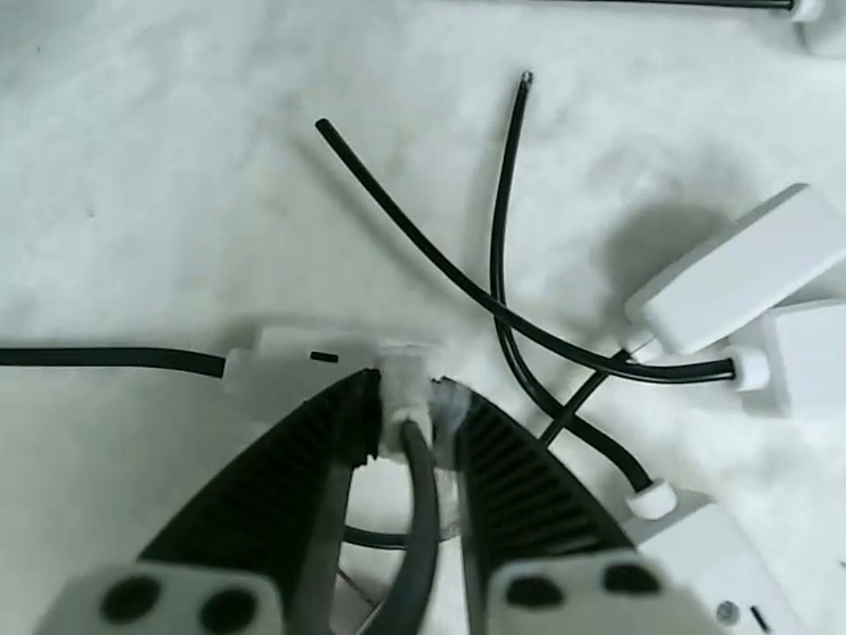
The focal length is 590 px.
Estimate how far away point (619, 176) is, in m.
0.17
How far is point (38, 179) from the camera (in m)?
0.16
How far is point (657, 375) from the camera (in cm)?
14.7
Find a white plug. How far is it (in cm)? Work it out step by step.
Pixel: (742, 271)
Endpoints: (706, 241), (756, 315)
Span in pixels = sqrt((756 - 706)**2 + (315 - 241)**2) = 89 px
Real span ~ 2.1 cm
Distance = focal length * real span / span in pixels = 590 * 2.1 / 89 = 13.9 cm
